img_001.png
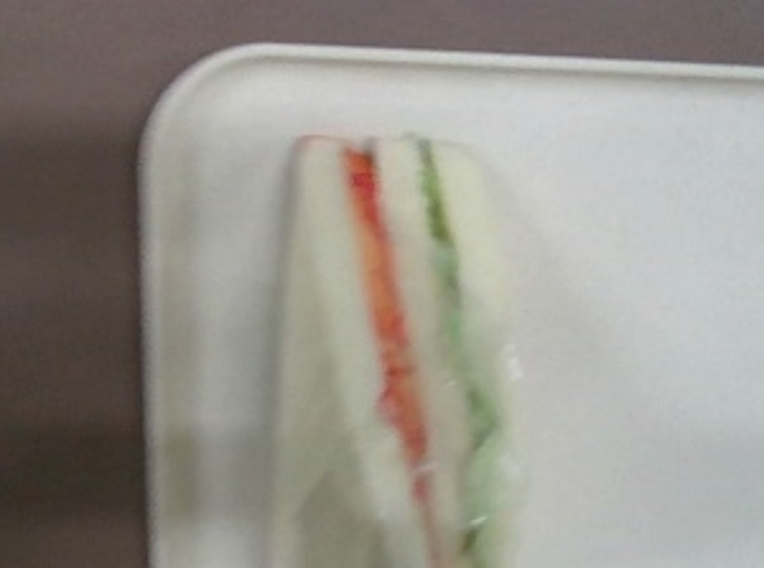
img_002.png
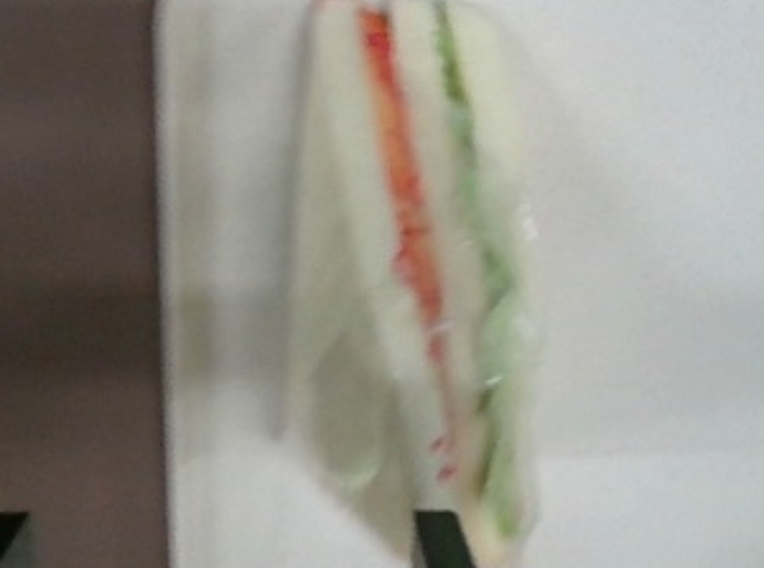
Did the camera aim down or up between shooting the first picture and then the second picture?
down
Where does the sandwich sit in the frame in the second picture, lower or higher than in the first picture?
higher
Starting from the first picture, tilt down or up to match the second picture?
down
